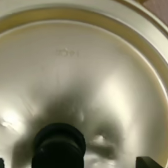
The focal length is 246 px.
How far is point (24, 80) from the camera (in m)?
0.133
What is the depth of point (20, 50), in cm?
13.0
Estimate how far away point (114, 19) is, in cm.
12.9
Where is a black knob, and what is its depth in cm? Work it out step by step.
Location: (58, 155)
Endpoints: (33, 153), (83, 159)
Apparent size = √((83 - 33)² + (159 - 153)²) = 50 px
Real size ≈ 2.3 cm
Depth = focal length · real size / apparent size = 246 · 2.3 / 50 = 11.3 cm
